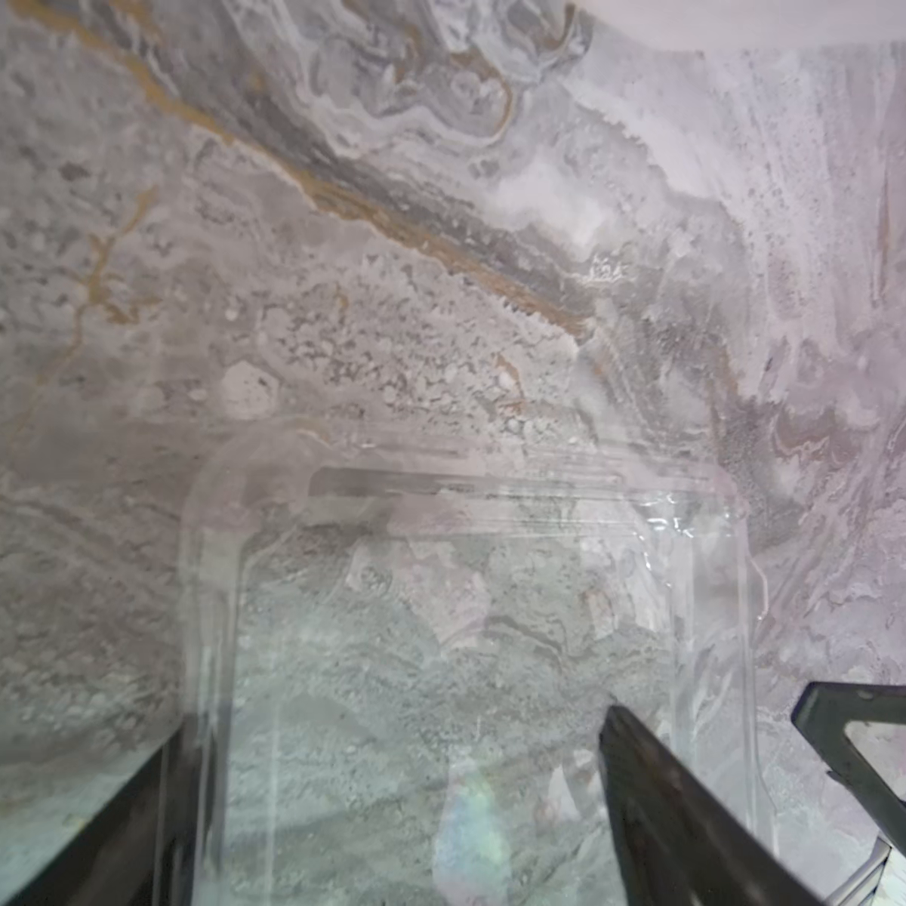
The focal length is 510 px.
| the container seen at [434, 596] distance along gripper axis | 3.5 cm |
| the container lateral offset from jaws | Right: 0.6 cm |
